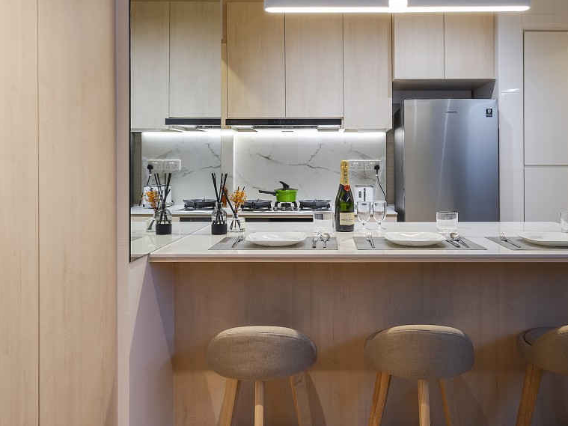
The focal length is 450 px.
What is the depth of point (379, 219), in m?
2.080
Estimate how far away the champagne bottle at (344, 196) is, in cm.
221.1
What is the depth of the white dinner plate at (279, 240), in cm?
182.5
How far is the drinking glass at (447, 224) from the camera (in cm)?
200.4
